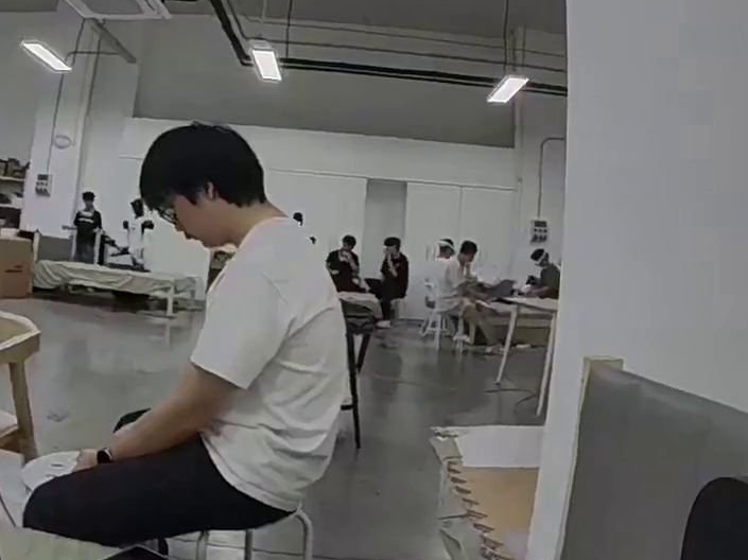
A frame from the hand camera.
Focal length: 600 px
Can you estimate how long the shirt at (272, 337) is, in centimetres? About 50 cm.
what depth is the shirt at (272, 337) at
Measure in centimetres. About 102 cm.
